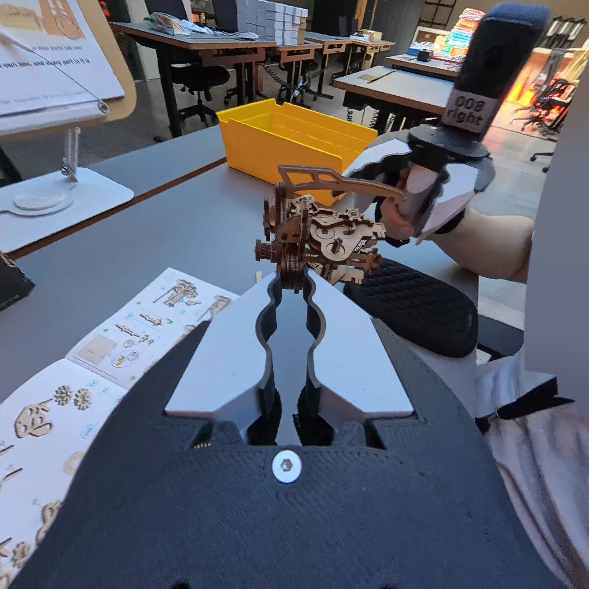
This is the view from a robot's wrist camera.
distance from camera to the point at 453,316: 33.6 cm
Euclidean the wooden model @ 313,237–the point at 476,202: 300.8 cm
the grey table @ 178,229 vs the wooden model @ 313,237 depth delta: 27.1 cm
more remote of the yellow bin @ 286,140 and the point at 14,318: The yellow bin @ 286,140
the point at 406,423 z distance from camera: 6.2 cm
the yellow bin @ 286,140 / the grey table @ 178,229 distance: 25.4 cm
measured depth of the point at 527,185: 286.7 cm
